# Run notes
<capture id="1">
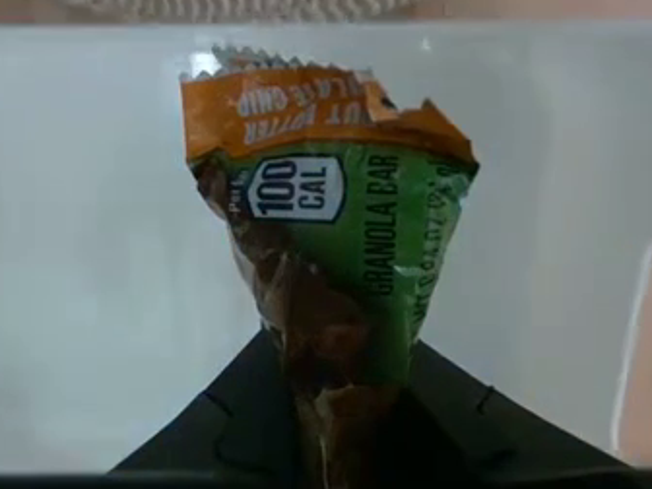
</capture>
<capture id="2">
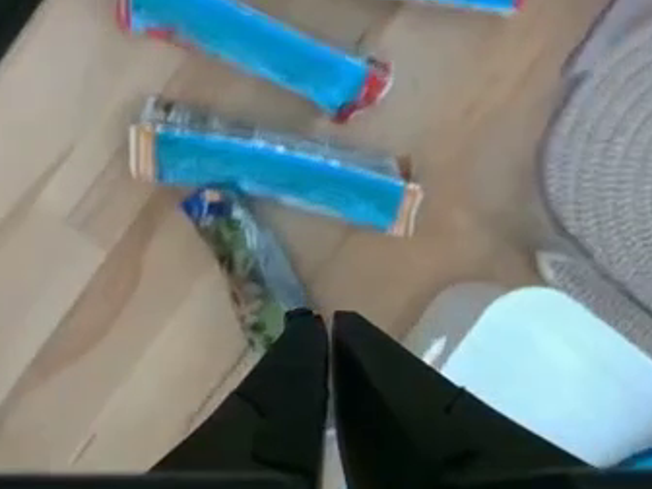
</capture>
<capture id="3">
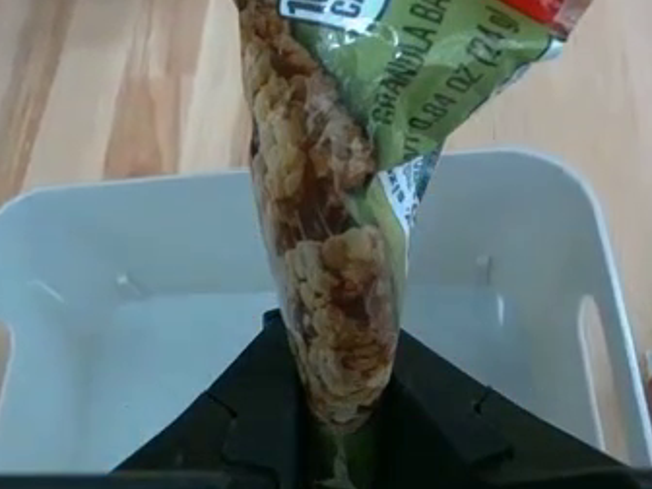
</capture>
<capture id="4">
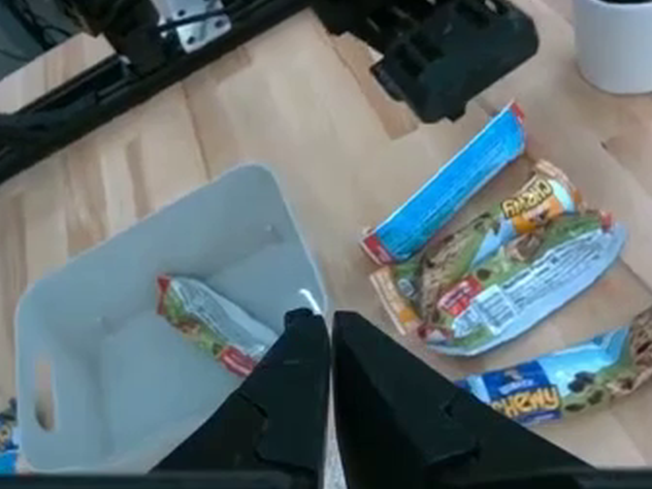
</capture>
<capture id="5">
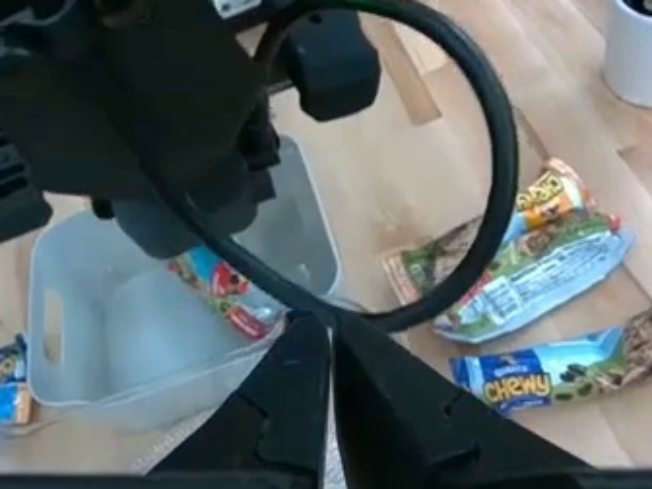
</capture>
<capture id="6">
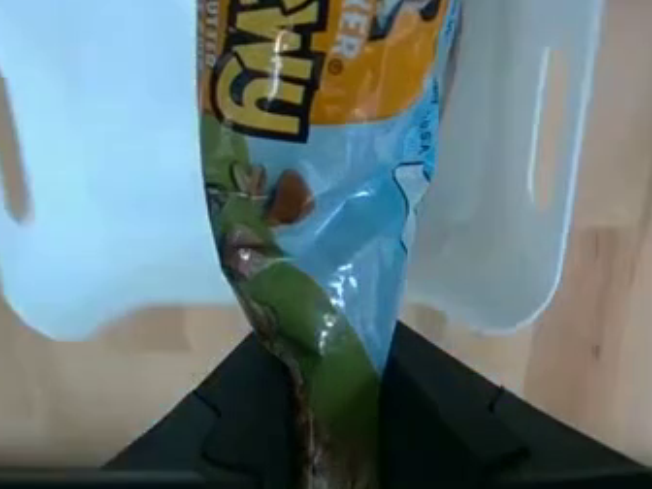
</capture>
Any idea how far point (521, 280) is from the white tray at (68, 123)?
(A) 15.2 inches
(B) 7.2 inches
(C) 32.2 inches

(B) 7.2 inches

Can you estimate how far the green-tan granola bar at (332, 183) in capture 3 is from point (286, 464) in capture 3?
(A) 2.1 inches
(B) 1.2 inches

(B) 1.2 inches

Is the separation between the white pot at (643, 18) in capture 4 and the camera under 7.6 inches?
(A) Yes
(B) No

(B) No

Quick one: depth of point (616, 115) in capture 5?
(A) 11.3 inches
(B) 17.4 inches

(B) 17.4 inches

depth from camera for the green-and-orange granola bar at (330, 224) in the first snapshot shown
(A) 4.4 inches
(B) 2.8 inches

(B) 2.8 inches

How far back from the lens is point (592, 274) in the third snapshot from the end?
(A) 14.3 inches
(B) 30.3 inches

(A) 14.3 inches

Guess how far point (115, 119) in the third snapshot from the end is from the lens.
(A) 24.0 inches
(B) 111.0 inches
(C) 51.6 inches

(A) 24.0 inches

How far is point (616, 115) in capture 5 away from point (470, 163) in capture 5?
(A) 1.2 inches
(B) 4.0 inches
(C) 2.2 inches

(B) 4.0 inches

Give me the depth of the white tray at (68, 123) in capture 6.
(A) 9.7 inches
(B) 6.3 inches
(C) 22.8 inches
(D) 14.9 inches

(A) 9.7 inches

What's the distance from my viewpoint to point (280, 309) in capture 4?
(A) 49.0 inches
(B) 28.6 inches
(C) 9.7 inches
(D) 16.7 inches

(D) 16.7 inches

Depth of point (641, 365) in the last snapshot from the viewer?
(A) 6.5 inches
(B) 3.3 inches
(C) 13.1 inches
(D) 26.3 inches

(C) 13.1 inches

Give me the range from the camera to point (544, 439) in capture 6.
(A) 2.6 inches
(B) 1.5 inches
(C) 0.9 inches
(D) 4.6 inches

(A) 2.6 inches

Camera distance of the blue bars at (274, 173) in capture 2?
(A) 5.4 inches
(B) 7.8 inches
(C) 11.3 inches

(C) 11.3 inches

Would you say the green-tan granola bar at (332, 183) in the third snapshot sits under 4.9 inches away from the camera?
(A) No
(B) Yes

(B) Yes

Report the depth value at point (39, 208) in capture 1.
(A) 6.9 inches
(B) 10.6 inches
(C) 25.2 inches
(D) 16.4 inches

(A) 6.9 inches

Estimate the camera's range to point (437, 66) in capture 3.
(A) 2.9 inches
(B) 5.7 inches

(A) 2.9 inches

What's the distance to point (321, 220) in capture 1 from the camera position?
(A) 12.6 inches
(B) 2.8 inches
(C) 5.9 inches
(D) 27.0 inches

(B) 2.8 inches

